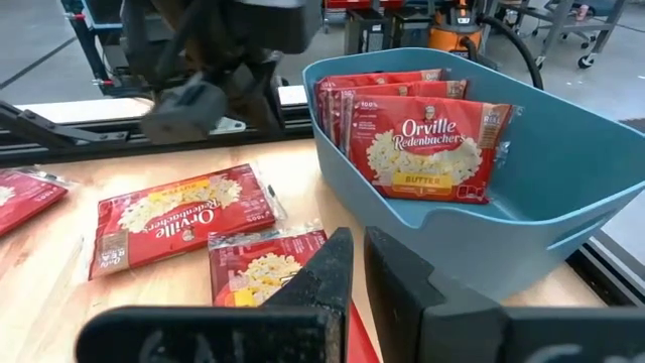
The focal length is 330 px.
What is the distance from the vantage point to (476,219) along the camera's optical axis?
0.581 feet

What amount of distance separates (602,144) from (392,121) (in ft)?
0.540

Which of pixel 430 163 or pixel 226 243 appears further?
pixel 430 163

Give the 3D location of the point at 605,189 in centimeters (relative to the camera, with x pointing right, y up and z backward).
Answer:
(22.0, -0.5, -25.3)

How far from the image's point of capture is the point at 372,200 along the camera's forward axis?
0.816 ft

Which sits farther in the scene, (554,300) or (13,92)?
(13,92)

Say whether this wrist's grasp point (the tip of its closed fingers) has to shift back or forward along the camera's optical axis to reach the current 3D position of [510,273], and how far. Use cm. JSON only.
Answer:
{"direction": "forward", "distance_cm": 10.8}

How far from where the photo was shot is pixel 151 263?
284 mm

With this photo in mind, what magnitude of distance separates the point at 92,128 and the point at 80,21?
7.127 ft

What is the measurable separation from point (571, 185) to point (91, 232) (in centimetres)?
43.3

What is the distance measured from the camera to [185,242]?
0.937 feet

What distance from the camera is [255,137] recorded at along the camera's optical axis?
42.9 cm

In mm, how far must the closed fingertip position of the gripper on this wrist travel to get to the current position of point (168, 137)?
160

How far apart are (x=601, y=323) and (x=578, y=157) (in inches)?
11.91

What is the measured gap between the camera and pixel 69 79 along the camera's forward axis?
2601mm

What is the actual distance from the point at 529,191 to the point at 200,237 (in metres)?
0.317

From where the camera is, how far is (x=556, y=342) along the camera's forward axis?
1.39 inches

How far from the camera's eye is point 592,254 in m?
0.275

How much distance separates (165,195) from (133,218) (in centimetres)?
3.8

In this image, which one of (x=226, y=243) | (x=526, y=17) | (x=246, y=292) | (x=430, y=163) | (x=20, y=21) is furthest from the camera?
(x=20, y=21)

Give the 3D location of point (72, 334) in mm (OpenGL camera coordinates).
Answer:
(-183, -110, -235)

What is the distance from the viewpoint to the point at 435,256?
0.712ft

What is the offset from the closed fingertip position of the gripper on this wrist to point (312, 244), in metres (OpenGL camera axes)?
(-0.020, -0.035, -0.175)

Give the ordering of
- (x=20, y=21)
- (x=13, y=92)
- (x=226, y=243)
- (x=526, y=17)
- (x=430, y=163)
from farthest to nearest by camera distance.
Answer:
(x=20, y=21) > (x=526, y=17) > (x=13, y=92) > (x=430, y=163) > (x=226, y=243)

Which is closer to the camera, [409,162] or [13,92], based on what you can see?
[409,162]

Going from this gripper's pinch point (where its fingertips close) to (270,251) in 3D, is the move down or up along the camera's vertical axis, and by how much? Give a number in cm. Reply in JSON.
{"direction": "down", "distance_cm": 3.9}

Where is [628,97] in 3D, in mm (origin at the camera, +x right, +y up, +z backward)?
(2290, 645, -2433)
